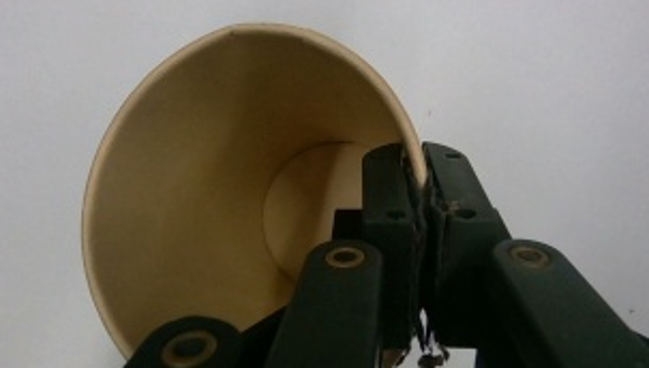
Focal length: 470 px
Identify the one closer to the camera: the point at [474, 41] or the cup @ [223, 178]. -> The cup @ [223, 178].
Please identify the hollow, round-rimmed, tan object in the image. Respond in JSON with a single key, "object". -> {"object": "cup"}
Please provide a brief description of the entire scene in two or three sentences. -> A dark gripper grasps the rim of a tan, empty-looking cup whose open interior faces the camera. The background is a plain, pale grey or white surface.
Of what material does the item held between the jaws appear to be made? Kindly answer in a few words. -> Paper or thin cardboard.
